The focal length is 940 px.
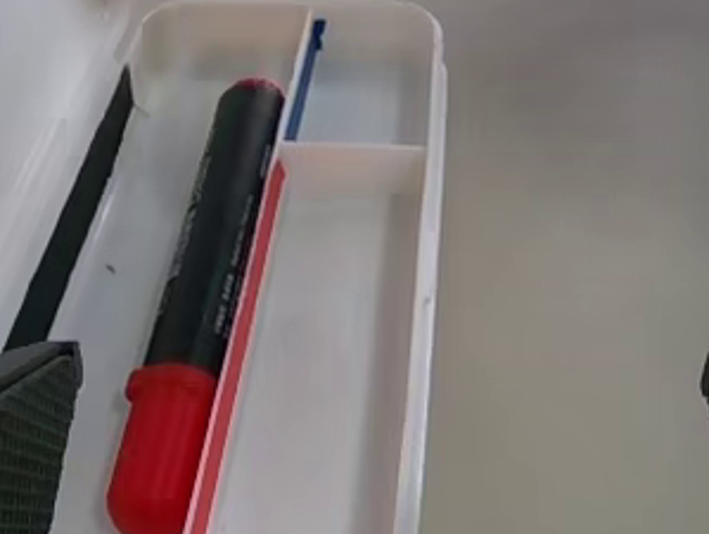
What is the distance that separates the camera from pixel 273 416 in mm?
189

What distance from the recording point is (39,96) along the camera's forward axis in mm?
210

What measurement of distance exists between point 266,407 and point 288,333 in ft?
0.064

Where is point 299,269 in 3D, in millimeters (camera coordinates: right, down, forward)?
(-13, 1, 216)

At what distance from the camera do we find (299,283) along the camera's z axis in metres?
0.213

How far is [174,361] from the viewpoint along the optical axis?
18.9 centimetres

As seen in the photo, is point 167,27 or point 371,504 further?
point 167,27

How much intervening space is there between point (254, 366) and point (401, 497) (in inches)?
1.92

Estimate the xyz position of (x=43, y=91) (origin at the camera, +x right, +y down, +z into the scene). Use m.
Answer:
(-0.071, -0.040, 0.212)

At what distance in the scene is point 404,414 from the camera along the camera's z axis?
7.34 inches

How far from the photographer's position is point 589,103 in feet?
0.872

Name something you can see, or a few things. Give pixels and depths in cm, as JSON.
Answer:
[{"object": "red marker", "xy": [195, 309], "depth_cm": 19.8}]

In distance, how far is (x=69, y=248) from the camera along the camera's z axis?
214 mm

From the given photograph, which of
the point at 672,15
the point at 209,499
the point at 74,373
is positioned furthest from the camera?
the point at 672,15

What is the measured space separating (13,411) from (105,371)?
0.119m

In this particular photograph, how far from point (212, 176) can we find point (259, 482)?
0.079 m

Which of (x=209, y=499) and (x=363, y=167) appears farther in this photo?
(x=363, y=167)

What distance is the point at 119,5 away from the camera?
24.8cm
